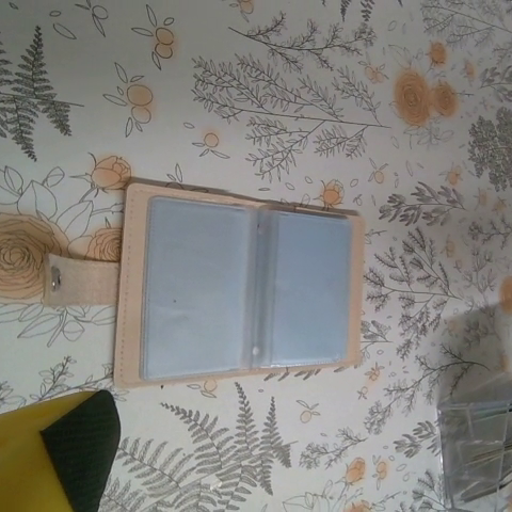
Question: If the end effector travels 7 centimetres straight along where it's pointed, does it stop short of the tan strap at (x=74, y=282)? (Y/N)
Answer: Y.

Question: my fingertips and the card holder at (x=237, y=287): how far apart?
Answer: Approximately 6.0 inches.

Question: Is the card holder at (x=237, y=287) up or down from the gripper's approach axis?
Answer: Down.

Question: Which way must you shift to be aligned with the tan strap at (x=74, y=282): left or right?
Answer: Left.

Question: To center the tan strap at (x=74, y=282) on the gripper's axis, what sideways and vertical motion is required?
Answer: Left by 4.4 inches; down by 0.9 inches.

